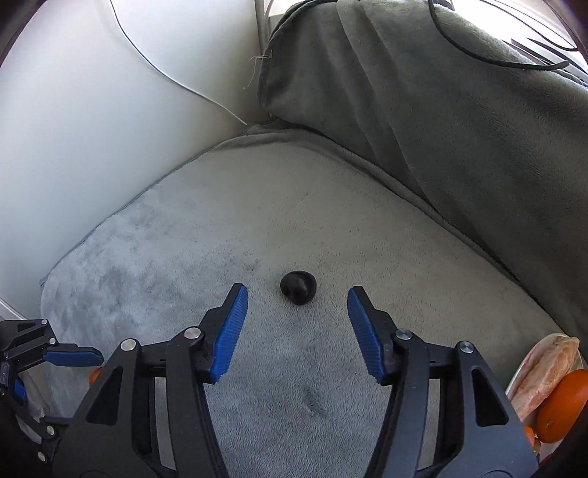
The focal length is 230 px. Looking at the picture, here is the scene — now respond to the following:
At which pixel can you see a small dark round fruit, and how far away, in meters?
(297, 286), 0.148 meters

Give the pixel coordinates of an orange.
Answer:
(562, 404)

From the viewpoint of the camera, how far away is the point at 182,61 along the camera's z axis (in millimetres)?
201

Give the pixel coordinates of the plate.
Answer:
[514, 378]

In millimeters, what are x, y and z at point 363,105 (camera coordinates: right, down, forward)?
(68, -127, 195)

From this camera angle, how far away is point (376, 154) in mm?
224

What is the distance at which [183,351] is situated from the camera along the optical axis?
6.5 cm

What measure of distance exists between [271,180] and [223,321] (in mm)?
183

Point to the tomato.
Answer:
[95, 375]

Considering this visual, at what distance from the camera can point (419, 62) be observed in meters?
0.115

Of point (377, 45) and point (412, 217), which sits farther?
point (412, 217)

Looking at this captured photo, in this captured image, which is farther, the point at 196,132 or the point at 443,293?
the point at 196,132

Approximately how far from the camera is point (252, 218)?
20.9cm

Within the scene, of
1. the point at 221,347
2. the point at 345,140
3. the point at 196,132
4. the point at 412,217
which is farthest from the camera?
the point at 196,132

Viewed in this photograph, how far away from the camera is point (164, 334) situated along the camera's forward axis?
137mm

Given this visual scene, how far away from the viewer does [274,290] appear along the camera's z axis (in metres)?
0.163

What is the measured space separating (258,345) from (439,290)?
0.468 ft

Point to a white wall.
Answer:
(92, 128)

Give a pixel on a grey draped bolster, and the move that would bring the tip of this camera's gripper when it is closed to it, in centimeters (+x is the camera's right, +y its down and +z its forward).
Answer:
[441, 110], offset (11.1, -13.0, 0.0)

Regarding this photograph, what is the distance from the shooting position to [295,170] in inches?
9.92

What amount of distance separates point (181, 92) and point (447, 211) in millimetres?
342

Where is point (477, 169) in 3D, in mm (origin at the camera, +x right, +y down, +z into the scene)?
(144, -50, 132)

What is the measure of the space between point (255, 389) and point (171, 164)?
0.975 ft
